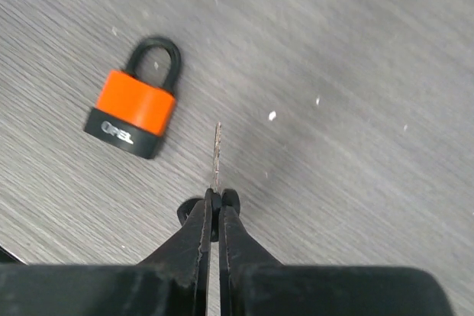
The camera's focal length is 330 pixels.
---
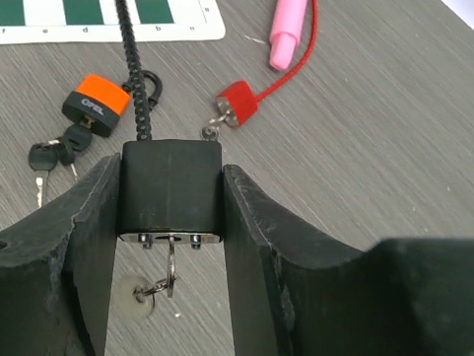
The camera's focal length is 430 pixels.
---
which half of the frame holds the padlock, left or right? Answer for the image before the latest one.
left
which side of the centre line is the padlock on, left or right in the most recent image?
left
